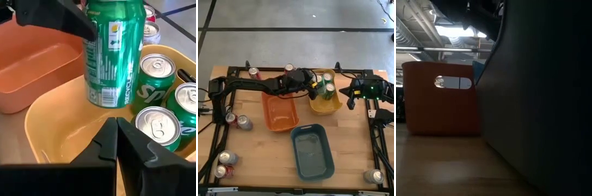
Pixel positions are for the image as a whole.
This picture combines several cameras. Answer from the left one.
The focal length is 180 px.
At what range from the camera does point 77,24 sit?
6.59 inches

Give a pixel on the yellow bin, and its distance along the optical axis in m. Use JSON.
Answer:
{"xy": [56, 117], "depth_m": 0.301}

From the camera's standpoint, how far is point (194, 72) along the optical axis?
11.38 inches

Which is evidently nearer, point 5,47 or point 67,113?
point 67,113

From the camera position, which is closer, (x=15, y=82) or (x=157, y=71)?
(x=157, y=71)

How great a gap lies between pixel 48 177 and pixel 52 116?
10.36 inches

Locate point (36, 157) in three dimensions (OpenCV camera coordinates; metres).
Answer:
(-0.071, 0.068, 0.205)

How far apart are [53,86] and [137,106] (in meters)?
0.188

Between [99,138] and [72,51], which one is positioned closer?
[99,138]

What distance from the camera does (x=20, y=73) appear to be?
459mm

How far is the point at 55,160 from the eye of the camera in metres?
0.300

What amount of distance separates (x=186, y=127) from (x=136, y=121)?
0.255ft

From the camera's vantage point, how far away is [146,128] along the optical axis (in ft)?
0.706

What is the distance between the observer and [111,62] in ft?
0.597

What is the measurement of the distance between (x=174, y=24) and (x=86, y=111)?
2.152 meters

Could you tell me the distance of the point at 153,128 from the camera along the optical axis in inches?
8.42

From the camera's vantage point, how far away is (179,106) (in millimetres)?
235

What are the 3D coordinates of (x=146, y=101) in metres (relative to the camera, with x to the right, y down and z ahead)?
(0.084, 0.006, 0.306)
